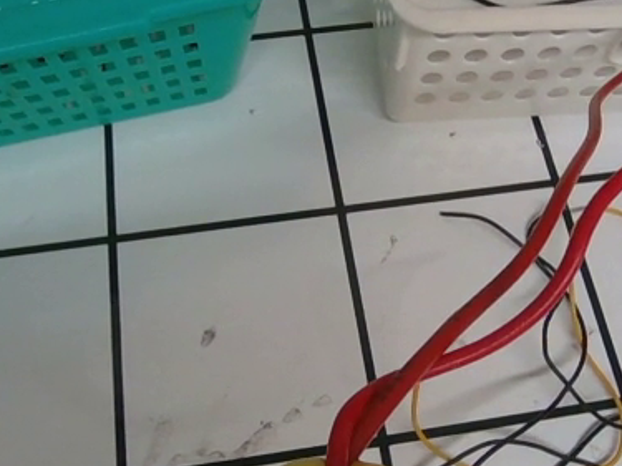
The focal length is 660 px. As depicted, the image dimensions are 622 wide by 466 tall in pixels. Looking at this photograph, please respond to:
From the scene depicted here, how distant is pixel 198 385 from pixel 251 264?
2.16 inches

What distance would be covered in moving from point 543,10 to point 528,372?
0.452ft

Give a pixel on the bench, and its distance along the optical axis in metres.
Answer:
(228, 305), 0.272 metres

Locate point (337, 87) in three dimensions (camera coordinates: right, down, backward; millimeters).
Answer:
(13, -70, -317)

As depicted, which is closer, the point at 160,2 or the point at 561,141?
the point at 160,2

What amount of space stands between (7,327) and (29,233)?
0.042 meters

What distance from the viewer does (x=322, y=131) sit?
0.307m

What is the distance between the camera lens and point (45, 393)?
25.6 centimetres

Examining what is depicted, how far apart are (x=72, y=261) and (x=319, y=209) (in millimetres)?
108

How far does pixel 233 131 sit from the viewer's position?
306 mm

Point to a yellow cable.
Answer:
(602, 377)

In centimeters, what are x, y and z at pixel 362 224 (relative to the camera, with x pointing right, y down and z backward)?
(2.3, -0.3, -28.7)

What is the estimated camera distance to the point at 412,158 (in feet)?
0.989

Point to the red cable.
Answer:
(511, 271)

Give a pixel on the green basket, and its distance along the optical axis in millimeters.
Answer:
(47,75), 240 millimeters

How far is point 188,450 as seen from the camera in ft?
0.813

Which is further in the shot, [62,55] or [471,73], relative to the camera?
[471,73]

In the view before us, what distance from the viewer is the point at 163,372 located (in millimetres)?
260

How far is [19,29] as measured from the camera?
19.8 cm

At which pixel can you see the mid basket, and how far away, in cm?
[594,65], 26.7 cm

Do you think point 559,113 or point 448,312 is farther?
point 559,113

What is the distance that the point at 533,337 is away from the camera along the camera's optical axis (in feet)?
0.876
